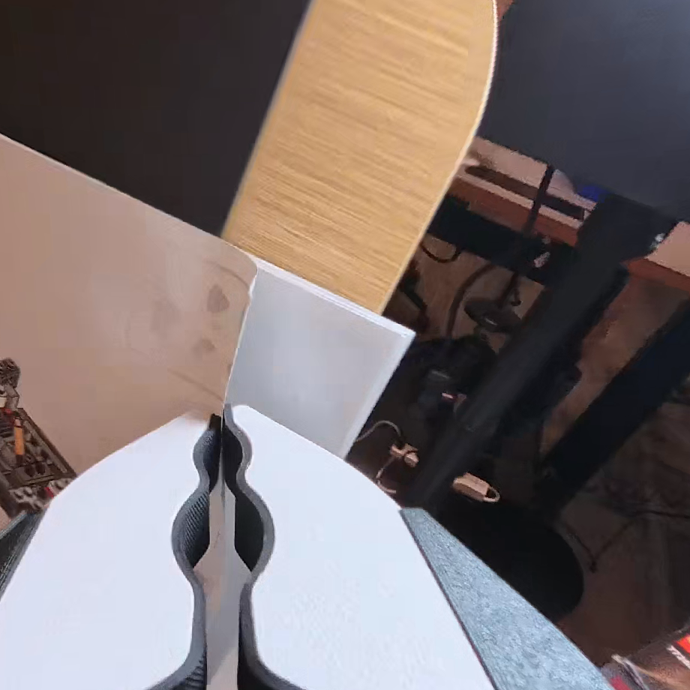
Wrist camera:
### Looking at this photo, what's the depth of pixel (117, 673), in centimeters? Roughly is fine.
6

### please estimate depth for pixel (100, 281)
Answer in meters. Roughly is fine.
0.16

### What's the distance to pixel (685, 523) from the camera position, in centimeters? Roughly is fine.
205

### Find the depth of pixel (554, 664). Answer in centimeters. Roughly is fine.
7

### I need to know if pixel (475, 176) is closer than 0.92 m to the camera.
no

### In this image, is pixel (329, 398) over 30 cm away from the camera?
no

